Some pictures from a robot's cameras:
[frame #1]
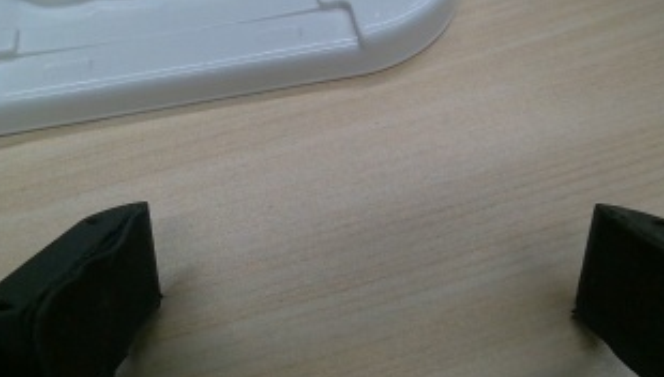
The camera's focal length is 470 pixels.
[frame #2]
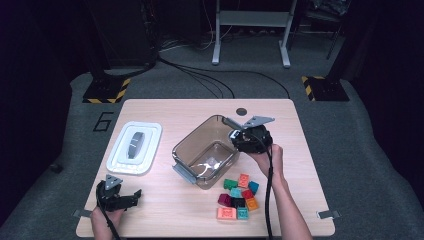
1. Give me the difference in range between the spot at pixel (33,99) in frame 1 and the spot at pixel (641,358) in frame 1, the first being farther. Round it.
about 4 cm
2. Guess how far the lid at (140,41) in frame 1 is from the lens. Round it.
about 12 cm
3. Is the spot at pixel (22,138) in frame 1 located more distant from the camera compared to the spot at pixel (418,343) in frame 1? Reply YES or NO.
YES
